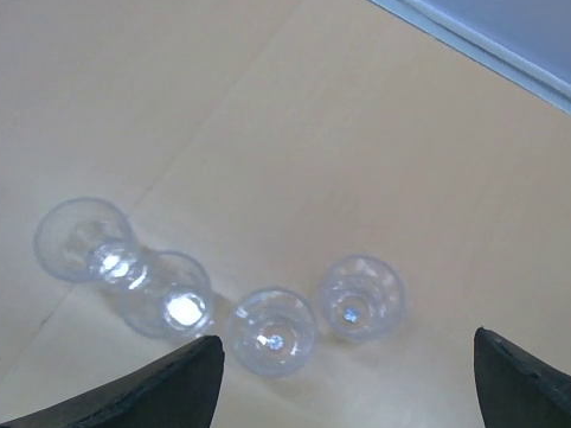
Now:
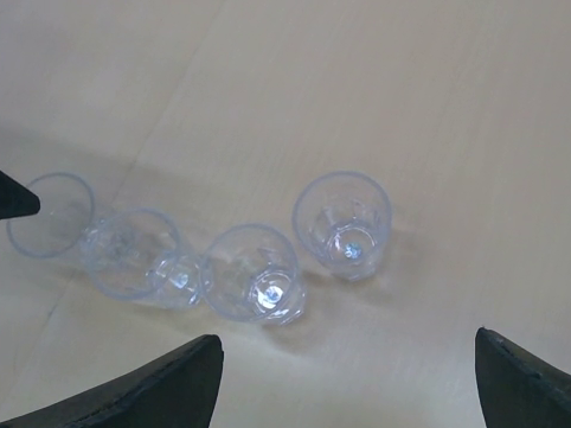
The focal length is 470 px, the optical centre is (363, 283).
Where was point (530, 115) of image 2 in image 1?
[514, 223]
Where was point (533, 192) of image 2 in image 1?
[508, 290]
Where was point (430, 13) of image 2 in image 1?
[447, 111]
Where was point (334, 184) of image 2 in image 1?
[343, 249]
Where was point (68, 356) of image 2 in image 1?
[60, 367]
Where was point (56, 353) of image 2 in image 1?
[47, 363]
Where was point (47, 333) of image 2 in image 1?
[41, 341]
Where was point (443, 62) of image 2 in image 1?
[452, 158]
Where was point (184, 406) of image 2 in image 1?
on the gripper
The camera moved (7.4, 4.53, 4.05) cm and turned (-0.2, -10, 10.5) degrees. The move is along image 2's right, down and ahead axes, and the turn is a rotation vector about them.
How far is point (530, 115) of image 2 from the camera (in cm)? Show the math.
Match in image 1: (514, 223)
Lens distortion: small
Without the rotation = (514, 223) rotated by (0.2, 10, -10.5) degrees = (595, 180)
Shift in x = 595 - 530 = 65 px
Pixels from centre = 595 - 363 = 232 px
Depth = (focal length * move right - pixels from centre * move ahead) / shift = (470 * 7.4 - 232 * 4.05) / 65 = (3478 - 939.6) / 65 = 2538.4 / 65 = 39.1 cm
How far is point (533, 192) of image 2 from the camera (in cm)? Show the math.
Match in image 1: (508, 290)
Lens distortion: small
Without the rotation = (508, 290) rotated by (0.2, 10, -10.5) degrees = (602, 252)
Shift in x = 602 - 533 = 69 px
Pixels from centre = 602 - 363 = 239 px
Depth = (focal length * move right - pixels from centre * move ahead) / shift = (470 * 7.4 - 239 * 4.05) / 69 = (3478 - 967.95) / 69 = 2510.05 / 69 = 36.4 cm
